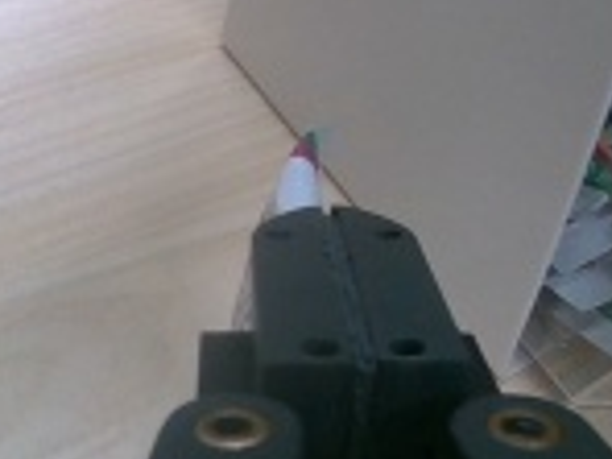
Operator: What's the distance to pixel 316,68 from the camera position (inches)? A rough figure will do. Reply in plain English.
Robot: Pixel 316,68 is at a depth of 9 inches.
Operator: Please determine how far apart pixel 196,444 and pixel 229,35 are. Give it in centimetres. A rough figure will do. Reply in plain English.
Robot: The distance from pixel 196,444 to pixel 229,35 is 20 centimetres.
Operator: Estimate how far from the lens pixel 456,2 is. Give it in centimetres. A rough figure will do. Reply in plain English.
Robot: Along the camera's viewing axis, pixel 456,2 is 19 centimetres out.
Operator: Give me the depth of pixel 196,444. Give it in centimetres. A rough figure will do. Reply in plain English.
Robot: Relative to the camera, pixel 196,444 sits at a depth of 7 centimetres.
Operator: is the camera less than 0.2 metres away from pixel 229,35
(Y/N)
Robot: N
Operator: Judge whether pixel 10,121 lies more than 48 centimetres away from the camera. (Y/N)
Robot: N
